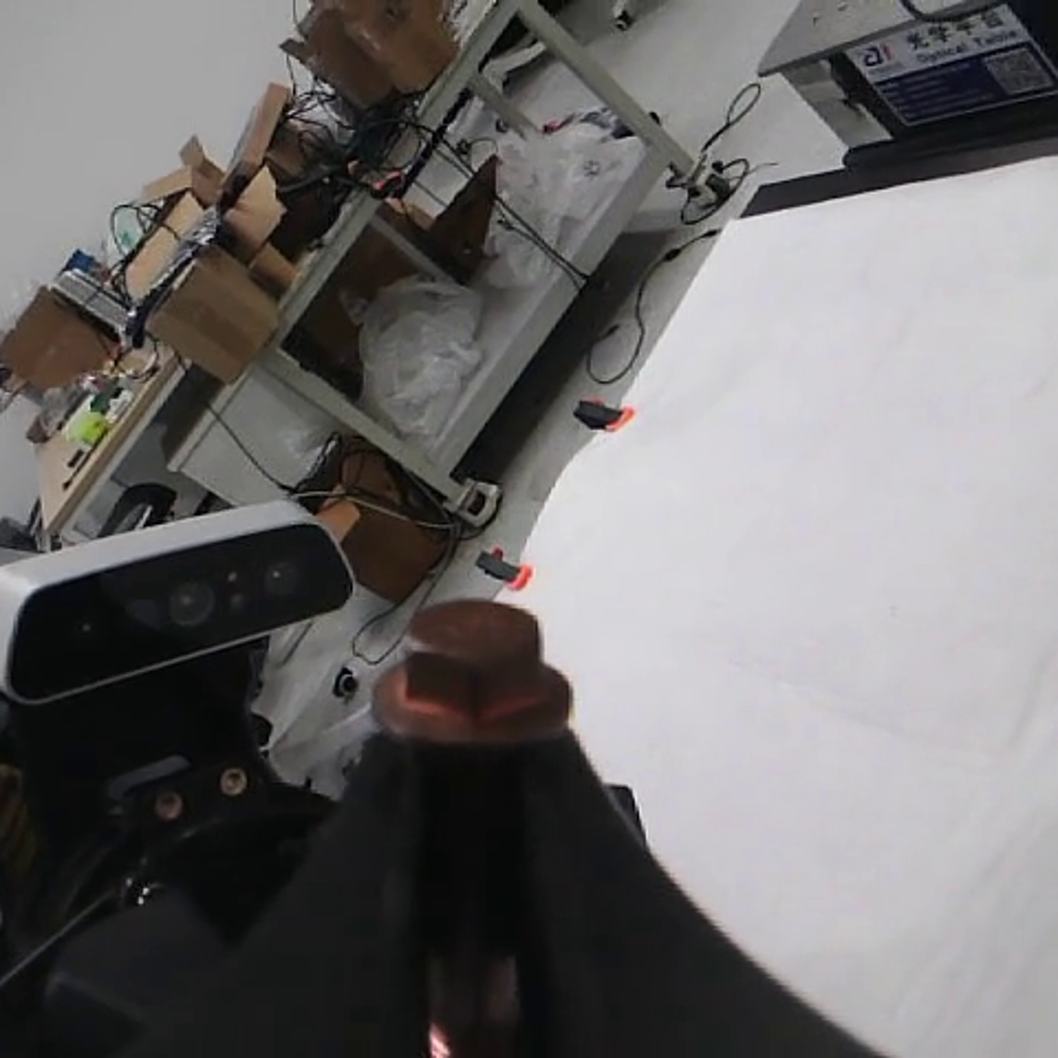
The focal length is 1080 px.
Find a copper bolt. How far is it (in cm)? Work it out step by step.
Position in the image: (477, 684)
Opposite edges: (471, 602), (471, 743)
Size in the image = 743 - 602 = 141 px
Real size ~ 1.4 cm
Depth = focal length * real size / size in the image = 1080 * 1.4 / 141 = 10.7 cm
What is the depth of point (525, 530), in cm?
244.2
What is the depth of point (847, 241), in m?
0.642
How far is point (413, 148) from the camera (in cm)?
245.4
